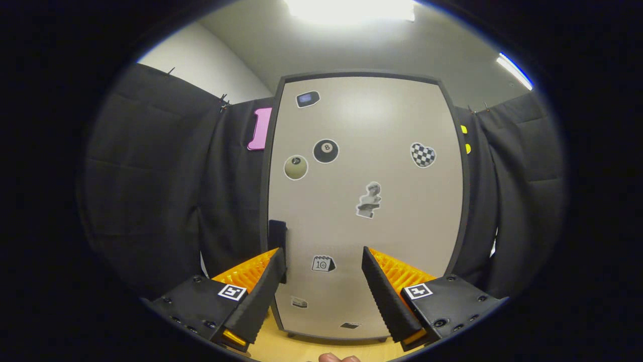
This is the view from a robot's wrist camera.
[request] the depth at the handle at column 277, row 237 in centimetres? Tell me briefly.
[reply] Estimated at 24.9 centimeters.
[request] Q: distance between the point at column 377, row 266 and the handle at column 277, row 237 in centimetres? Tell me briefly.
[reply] Around 18.9 centimeters.
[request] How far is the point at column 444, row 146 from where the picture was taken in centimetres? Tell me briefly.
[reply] Roughly 22.5 centimeters.
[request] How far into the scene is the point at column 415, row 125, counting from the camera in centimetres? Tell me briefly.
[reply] It's 24.1 centimeters away.
